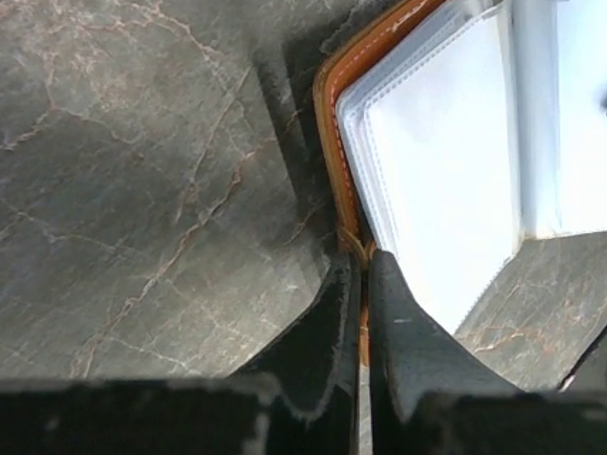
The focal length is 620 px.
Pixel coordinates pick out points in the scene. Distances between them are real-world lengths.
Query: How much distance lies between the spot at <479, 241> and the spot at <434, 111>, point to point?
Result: That's roughly 50mm.
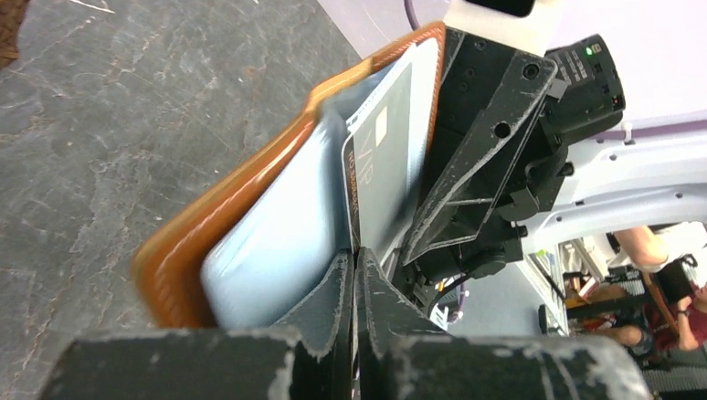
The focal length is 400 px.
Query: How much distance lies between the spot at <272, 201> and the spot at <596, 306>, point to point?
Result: That's roughly 3635mm.
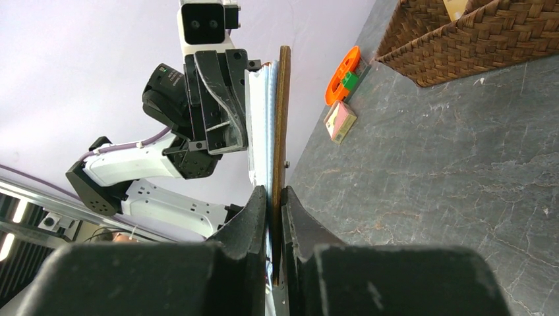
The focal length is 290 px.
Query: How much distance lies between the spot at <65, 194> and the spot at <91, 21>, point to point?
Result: That's roughly 484mm.
